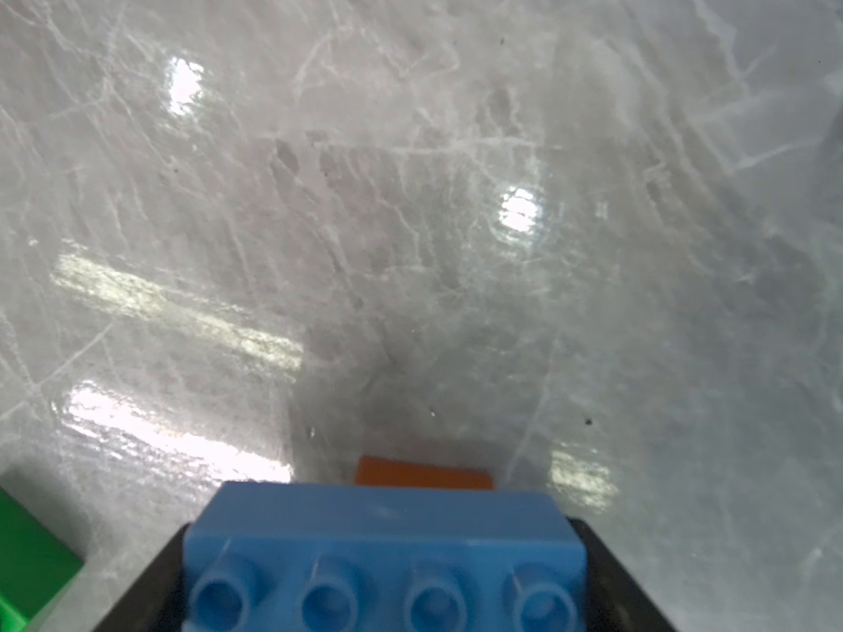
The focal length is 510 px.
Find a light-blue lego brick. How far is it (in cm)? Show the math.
Position in the image: (381, 604)
Edges: (187, 602), (582, 602)
Size in pixels = 582 - 187 = 395 px
Physical size ≈ 5.8 cm
Depth = focal length * physical size / size in pixels = 510 * 5.8 / 395 = 7.5 cm
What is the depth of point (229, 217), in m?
0.12
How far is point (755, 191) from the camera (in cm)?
11.2
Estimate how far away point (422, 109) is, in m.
0.12
